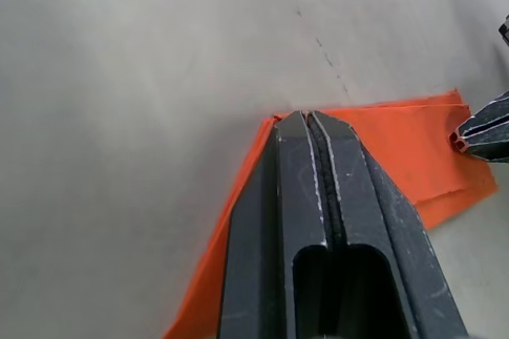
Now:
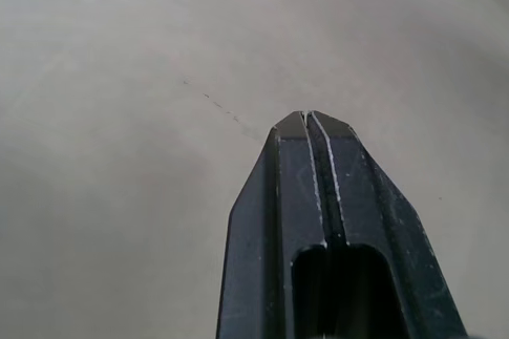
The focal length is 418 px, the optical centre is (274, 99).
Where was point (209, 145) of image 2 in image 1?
[317, 100]
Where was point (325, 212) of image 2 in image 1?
on the gripper
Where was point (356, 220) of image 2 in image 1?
on the gripper
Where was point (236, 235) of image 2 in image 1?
on the gripper
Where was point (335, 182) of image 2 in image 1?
on the gripper
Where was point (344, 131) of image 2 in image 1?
on the gripper
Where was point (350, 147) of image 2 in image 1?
on the gripper
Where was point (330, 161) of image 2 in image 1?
on the gripper
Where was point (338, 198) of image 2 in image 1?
on the gripper
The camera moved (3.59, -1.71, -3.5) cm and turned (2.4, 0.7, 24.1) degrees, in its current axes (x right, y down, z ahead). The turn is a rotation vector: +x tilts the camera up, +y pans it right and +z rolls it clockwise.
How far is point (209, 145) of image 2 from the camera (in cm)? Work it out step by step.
Match in image 1: (317, 100)
Lens distortion: small
Without the rotation = (317, 100) rotated by (-2.4, -0.7, -24.1) degrees = (312, 100)
Disparity in x = 312 - 209 = 103 px
Pixels from centre = 312 - 274 = 38 px
Depth = (focal length * move right - pixels from centre * move ahead) / disparity = (418 * 3.59 - 38 * (-3.5)) / 103 = (1500.62 - (-133)) / 103 = 1633.62 / 103 = 15.9 cm
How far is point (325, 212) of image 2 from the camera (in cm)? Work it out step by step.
Match in image 1: it moves with the camera, so can't triangulate
Estimated depth ≈ 6.5 cm
